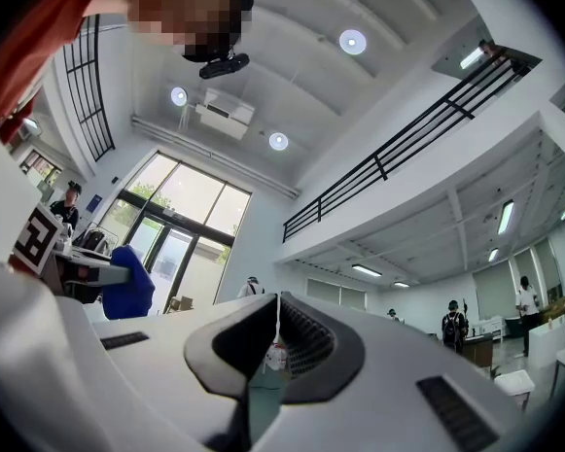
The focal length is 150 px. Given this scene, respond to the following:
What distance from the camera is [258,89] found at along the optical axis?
3.239 metres

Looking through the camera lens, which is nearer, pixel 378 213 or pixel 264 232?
pixel 378 213

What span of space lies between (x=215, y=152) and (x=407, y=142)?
4.894 metres

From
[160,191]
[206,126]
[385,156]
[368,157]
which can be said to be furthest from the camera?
[206,126]

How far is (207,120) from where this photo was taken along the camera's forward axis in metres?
3.522

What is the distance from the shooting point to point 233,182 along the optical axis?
15.528 ft

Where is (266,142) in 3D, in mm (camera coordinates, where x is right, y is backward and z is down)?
(-545, -4692, -2923)

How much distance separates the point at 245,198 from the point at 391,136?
4.384 m

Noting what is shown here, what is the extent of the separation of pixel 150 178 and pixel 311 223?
16.254 feet

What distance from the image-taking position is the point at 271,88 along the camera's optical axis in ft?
10.502

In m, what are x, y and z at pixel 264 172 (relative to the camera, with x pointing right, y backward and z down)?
(-0.621, -4.998, -1.897)

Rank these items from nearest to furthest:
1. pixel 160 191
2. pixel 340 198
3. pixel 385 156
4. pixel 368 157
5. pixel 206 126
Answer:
pixel 385 156
pixel 368 157
pixel 340 198
pixel 160 191
pixel 206 126

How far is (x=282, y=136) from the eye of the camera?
3687 mm

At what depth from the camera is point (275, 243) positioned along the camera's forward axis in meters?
4.461

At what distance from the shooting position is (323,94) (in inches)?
129.38

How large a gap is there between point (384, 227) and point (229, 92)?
537.0 cm

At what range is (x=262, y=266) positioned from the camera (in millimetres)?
4008

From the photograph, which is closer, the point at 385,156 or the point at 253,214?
the point at 385,156

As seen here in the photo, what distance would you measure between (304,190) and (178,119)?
5.093 metres

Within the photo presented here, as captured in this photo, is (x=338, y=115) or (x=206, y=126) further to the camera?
(x=206, y=126)

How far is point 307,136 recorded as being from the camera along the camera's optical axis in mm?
4332

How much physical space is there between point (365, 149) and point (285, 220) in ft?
10.378

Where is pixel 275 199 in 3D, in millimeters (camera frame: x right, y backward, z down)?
(-239, -5097, -924)
